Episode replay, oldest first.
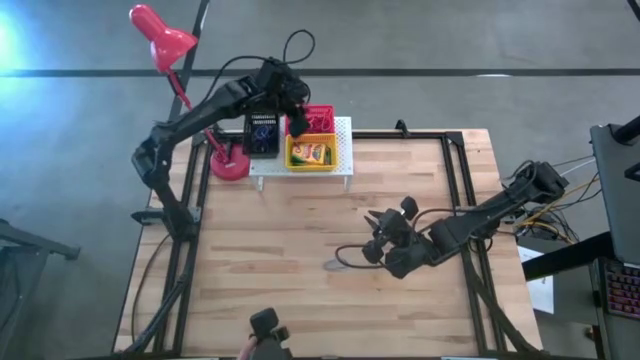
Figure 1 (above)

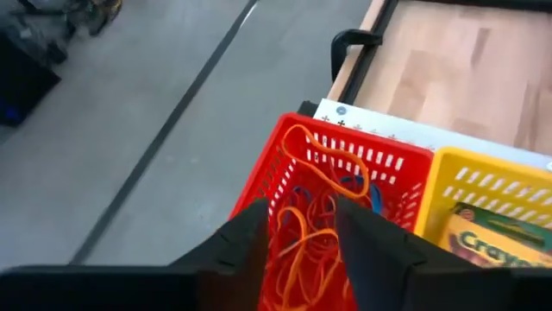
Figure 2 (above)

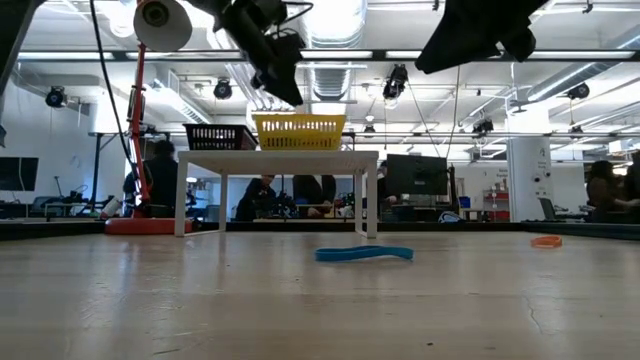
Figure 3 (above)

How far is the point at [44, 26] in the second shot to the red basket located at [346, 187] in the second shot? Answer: 3.21 m.
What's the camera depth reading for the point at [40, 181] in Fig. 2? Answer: 1.72 m.
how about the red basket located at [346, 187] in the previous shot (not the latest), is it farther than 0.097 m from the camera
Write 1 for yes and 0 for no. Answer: 1
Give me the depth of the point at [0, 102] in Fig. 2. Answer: 1.89 m.
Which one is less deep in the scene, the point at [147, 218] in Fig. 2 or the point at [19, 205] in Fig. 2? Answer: The point at [147, 218] in Fig. 2.
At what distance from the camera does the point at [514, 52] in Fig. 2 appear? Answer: 0.40 m.
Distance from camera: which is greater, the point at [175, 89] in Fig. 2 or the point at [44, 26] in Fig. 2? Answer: The point at [44, 26] in Fig. 2.
